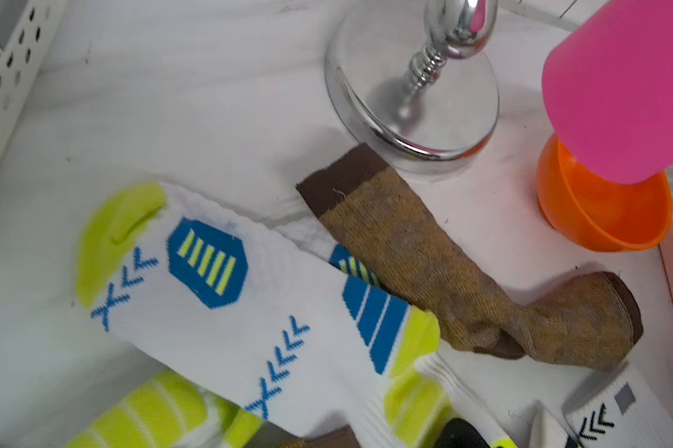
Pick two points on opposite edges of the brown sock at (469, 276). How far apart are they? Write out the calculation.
Actual span ≈ 25.9 cm
Endpoints: (297, 188), (623, 356)
Span in the image = √((623 − 297)² + (356 − 188)²) = 367 px
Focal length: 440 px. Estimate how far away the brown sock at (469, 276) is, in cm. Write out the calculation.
Distance = focal length × actual span / span in the image = 440 × 25.9 / 367 = 31.1 cm
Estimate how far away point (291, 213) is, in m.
0.291
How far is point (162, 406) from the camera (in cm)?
20.5
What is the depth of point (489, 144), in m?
0.377
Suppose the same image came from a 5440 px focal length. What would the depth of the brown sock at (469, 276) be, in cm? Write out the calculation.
Distance = focal length × actual span / span in the image = 5440 × 25.9 / 367 = 383.9 cm
